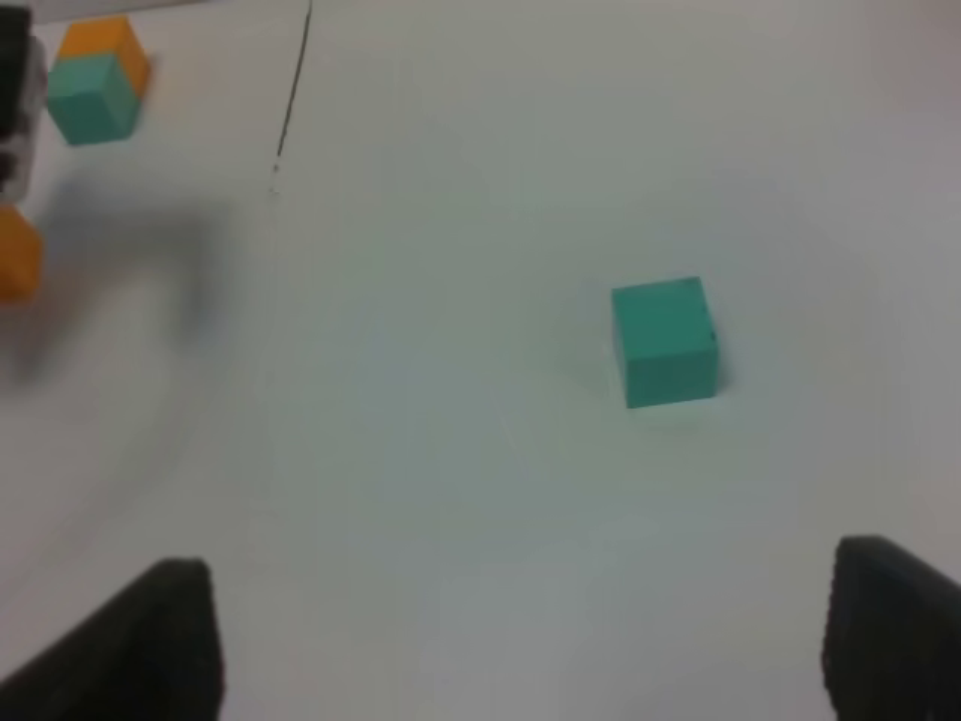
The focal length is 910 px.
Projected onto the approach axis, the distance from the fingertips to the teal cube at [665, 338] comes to 11 in.
